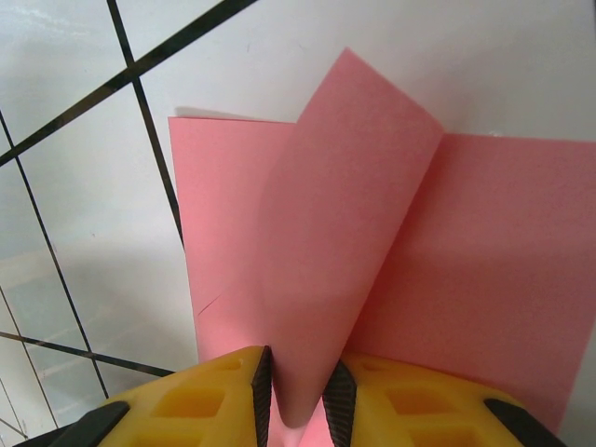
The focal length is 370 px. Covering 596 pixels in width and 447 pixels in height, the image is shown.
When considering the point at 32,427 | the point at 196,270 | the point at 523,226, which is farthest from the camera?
the point at 32,427

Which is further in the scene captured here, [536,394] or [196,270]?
[196,270]

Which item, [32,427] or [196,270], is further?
[32,427]

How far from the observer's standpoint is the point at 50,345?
8.23 inches

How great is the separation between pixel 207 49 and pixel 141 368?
12.8cm

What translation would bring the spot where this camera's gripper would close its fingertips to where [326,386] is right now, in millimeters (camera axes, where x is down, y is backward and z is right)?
(1, 11, 4)

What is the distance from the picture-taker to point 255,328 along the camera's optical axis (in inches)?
4.09

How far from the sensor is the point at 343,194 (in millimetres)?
68

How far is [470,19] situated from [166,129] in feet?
0.252

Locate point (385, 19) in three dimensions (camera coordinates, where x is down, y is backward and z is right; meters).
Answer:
(-0.035, -0.062, 0.015)

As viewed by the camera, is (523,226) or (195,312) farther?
(195,312)

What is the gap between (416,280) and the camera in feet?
0.238

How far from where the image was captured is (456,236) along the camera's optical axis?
66 millimetres

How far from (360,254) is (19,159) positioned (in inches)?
6.45

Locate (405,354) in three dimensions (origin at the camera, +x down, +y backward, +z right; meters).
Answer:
(0.027, -0.079, 0.023)

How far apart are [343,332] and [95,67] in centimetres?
10.4

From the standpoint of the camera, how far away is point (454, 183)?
0.063m

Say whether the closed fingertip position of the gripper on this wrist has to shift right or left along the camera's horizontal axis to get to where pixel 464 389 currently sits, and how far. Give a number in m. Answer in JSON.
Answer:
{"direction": "right", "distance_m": 0.028}

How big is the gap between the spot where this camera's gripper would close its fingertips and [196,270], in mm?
43

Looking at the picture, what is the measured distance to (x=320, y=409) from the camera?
93 millimetres

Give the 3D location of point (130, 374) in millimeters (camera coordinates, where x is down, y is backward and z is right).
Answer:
(64, -160, -73)

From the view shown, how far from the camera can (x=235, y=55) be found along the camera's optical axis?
0.080 m

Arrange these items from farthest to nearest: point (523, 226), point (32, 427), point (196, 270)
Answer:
point (32, 427) → point (196, 270) → point (523, 226)

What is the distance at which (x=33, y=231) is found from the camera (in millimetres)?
172

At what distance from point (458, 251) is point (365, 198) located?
19 millimetres

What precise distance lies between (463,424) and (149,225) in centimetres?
10.1

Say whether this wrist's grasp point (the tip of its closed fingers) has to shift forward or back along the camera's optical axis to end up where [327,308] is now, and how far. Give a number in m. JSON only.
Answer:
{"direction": "back", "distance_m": 0.017}
